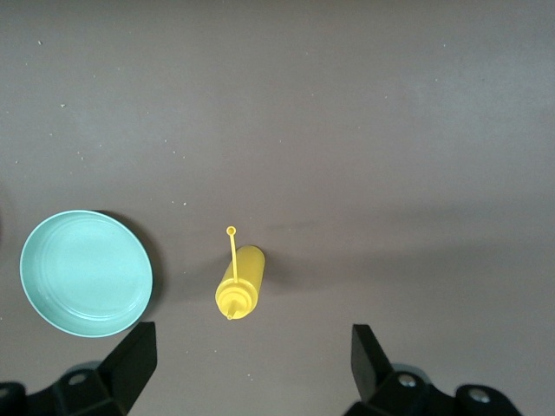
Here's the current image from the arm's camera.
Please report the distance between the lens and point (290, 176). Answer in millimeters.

approximately 489 mm

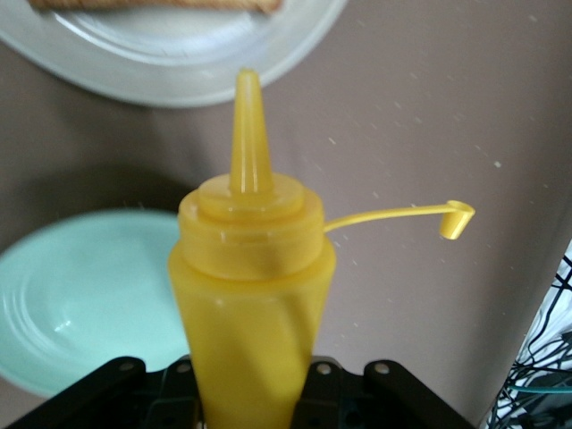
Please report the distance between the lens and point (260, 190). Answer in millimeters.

approximately 196 mm

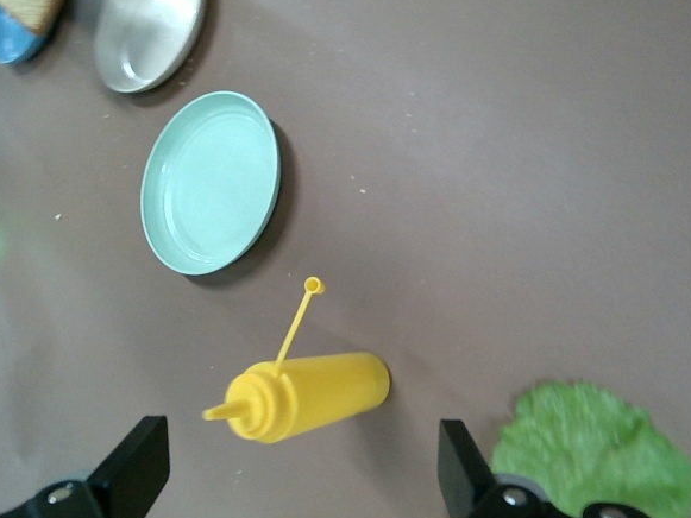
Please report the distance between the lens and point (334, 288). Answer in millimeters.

approximately 418 mm

